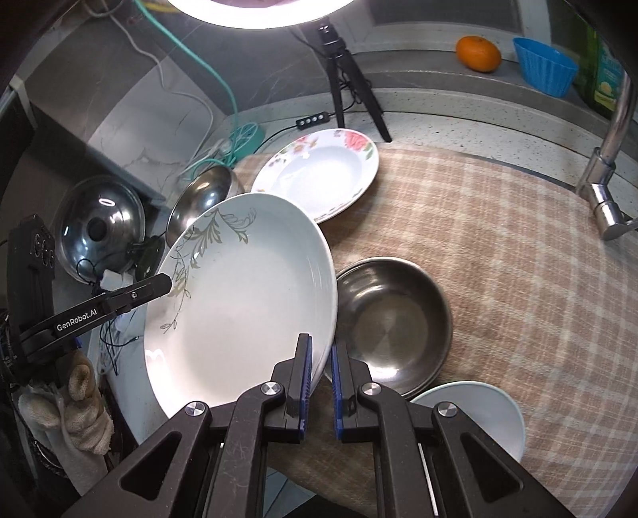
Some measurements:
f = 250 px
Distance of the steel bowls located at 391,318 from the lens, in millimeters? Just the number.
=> 212
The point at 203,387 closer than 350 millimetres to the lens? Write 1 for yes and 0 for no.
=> 1
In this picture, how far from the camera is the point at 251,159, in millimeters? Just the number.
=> 423
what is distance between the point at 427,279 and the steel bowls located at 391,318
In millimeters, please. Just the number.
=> 56
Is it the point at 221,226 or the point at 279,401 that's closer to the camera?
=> point at 279,401
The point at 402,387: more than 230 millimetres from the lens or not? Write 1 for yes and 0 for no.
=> 0
